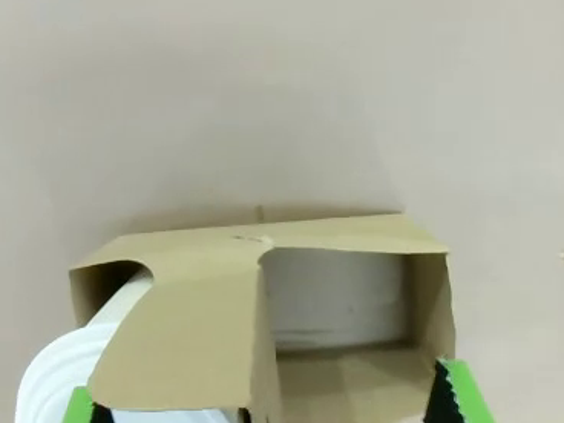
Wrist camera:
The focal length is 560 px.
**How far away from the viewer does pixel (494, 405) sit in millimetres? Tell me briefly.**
The camera is 357mm from pixel (494, 405).

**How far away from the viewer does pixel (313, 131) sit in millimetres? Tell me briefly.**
The camera is 332mm from pixel (313, 131).

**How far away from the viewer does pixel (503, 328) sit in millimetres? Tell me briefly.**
The camera is 351mm from pixel (503, 328).

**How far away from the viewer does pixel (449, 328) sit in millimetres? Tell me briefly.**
The camera is 293mm from pixel (449, 328).

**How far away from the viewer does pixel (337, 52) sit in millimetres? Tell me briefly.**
The camera is 328mm from pixel (337, 52).

